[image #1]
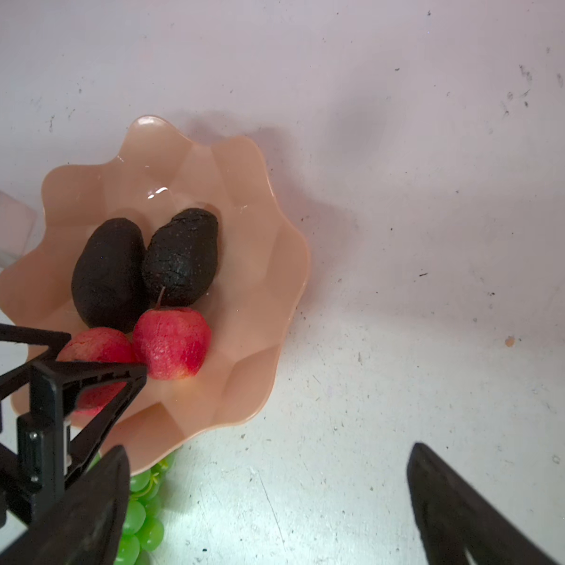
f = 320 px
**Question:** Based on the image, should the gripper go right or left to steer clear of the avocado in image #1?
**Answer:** Right.

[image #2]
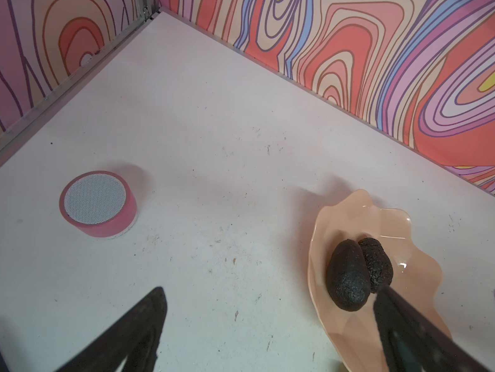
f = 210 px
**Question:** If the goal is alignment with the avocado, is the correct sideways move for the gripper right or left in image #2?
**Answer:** Right.

